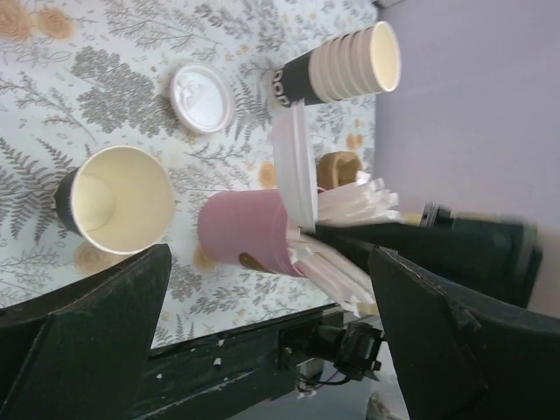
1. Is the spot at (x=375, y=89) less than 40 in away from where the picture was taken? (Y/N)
Y.
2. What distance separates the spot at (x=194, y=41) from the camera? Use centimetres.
About 45.7 cm from the camera.
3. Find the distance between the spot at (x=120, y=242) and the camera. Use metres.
Its depth is about 0.307 m.
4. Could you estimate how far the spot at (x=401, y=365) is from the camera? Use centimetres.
Depth: 11.5 cm.
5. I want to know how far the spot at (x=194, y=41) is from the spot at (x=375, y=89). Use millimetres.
Estimated: 251 mm.
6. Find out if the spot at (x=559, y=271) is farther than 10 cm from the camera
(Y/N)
Y.
